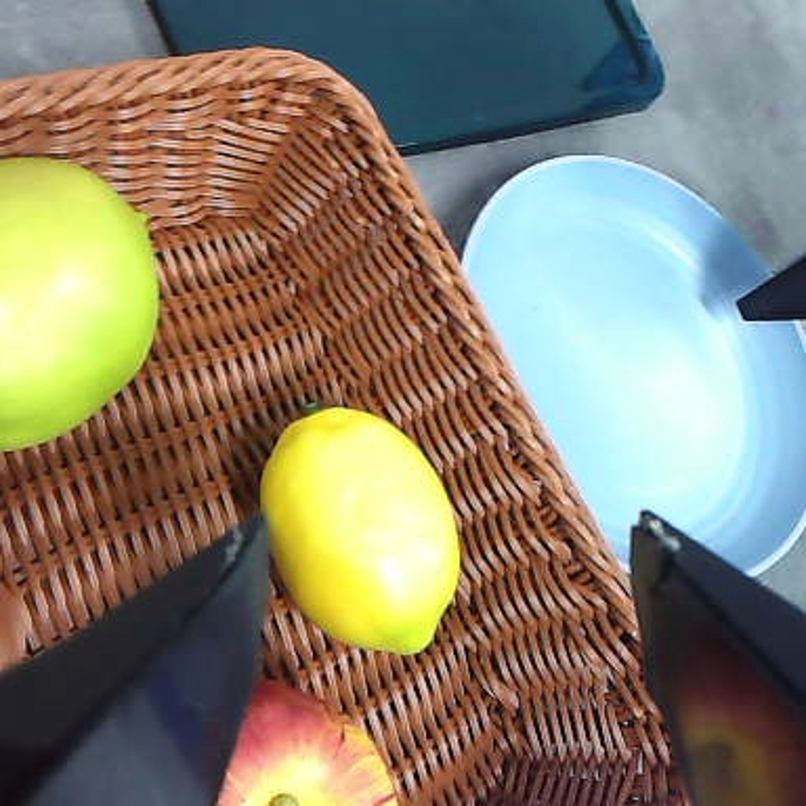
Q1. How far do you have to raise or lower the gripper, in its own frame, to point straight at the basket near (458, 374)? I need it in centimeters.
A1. down 5.2 cm

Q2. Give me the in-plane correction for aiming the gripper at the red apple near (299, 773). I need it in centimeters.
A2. left 3.7 cm, down 10.7 cm

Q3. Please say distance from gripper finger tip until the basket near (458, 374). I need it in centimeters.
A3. around 20.2 cm

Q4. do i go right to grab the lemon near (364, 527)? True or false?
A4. false

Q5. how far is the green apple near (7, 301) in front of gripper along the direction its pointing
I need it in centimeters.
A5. around 11.5 cm

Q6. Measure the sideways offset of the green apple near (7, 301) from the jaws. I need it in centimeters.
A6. left 11.2 cm

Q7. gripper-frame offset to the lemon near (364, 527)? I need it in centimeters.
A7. left 2.6 cm, down 7.3 cm, forward 12.7 cm

